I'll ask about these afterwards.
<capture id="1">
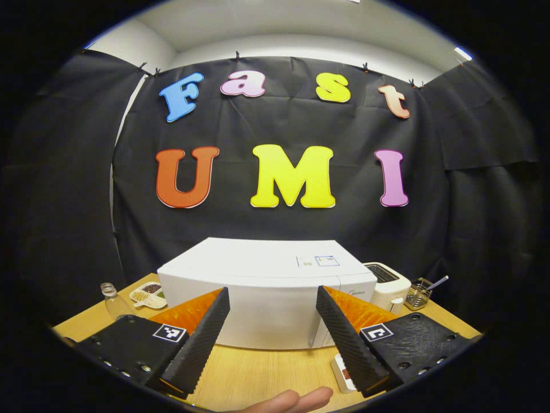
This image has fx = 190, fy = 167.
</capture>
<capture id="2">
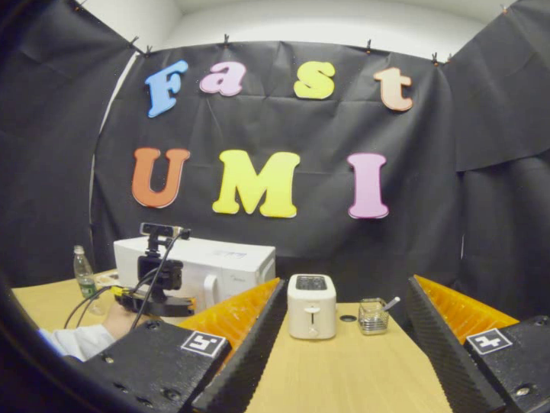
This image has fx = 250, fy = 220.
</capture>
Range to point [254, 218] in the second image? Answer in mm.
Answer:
~1000 mm
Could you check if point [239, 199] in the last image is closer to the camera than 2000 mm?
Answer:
yes
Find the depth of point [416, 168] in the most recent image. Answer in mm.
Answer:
~901 mm
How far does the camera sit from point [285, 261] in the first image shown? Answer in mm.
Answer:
~353 mm
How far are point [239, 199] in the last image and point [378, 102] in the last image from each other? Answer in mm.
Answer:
~787 mm
